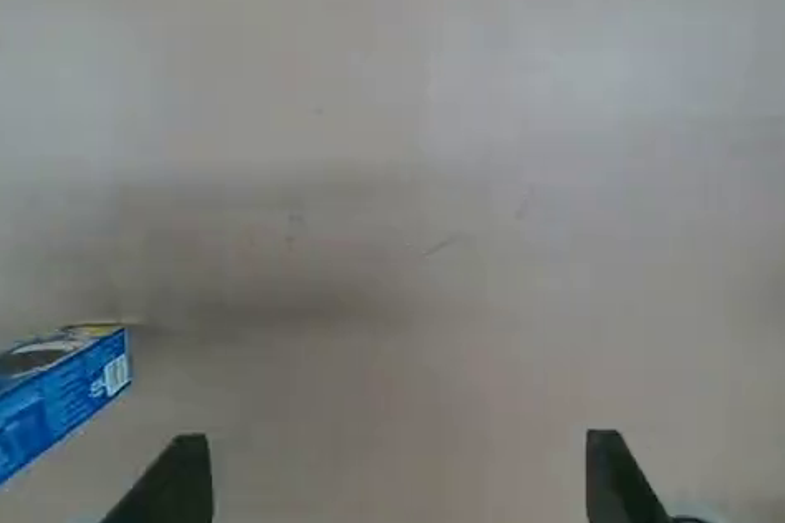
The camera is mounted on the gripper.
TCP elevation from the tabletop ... 380 mm
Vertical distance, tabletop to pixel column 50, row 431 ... 114 mm
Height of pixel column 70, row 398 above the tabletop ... 87 mm
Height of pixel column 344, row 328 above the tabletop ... 0 mm
